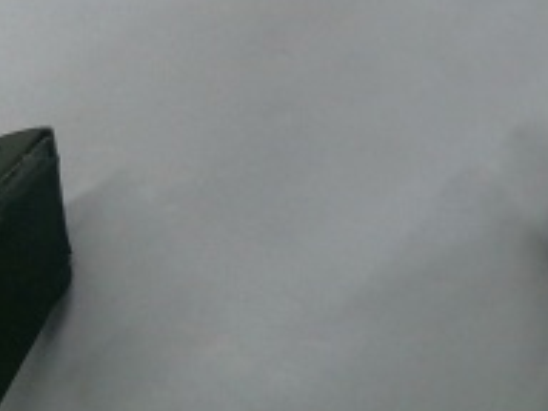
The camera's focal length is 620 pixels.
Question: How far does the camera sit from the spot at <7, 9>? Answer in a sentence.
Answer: Its depth is about 0.121 metres.

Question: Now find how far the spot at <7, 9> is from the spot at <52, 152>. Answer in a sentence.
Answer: My estimate is 0.051 metres.

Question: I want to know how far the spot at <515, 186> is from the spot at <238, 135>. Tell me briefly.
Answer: Best guess: 0.050 metres.

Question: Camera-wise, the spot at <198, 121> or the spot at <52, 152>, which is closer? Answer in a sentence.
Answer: It looks like the spot at <52, 152> is nearer.

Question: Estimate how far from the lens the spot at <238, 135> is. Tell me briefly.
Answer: 0.112 metres.

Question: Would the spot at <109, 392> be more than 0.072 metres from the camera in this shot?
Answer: yes

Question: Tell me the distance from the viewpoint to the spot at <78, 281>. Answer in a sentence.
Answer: It's about 0.101 metres away.

